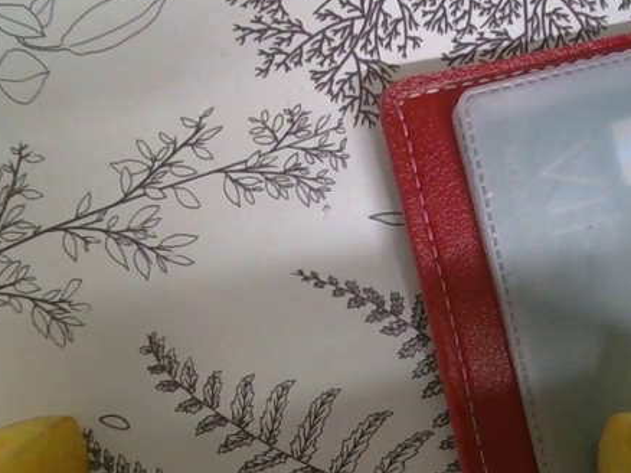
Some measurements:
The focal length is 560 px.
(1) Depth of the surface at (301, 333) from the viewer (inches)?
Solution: 3.9 in
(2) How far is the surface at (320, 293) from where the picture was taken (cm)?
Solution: 9.9 cm
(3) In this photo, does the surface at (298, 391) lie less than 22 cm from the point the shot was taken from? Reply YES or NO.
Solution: YES
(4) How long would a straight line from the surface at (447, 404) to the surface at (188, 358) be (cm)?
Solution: 4.6 cm
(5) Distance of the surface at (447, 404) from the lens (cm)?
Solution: 9.7 cm
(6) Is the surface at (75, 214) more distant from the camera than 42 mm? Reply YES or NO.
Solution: YES
